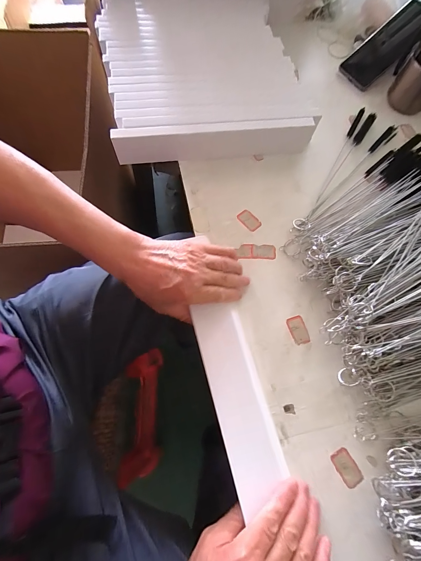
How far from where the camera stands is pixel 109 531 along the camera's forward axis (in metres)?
0.33

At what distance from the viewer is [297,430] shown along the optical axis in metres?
0.31

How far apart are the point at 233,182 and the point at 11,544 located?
0.50 meters

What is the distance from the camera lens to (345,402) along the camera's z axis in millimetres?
320

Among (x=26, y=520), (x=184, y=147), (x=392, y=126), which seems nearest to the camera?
(x=26, y=520)

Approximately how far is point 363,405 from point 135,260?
320 mm

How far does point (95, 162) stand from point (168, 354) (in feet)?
2.64

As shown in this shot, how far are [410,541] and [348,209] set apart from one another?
0.39m

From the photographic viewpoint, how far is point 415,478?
27.1 cm

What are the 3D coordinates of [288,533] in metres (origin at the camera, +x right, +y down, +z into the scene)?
(0.072, 0.235, 0.247)

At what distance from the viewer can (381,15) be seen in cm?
52.3

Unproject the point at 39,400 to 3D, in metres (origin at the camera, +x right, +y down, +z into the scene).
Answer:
(-0.199, 0.140, 0.311)

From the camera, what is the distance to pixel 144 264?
12.24 inches

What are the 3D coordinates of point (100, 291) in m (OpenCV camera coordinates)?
(-0.161, 0.015, 0.389)

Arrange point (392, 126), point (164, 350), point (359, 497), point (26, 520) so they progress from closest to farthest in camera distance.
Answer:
point (26, 520) < point (359, 497) < point (392, 126) < point (164, 350)

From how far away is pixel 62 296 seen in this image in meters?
0.40

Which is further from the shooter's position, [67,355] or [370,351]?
[67,355]

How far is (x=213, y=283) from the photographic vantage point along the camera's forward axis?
12.65 inches

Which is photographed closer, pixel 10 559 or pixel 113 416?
pixel 10 559

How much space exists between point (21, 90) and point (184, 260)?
0.83 metres

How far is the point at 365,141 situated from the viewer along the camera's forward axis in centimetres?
46.2

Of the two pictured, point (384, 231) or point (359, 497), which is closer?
point (359, 497)

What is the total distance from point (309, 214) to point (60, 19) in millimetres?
1543
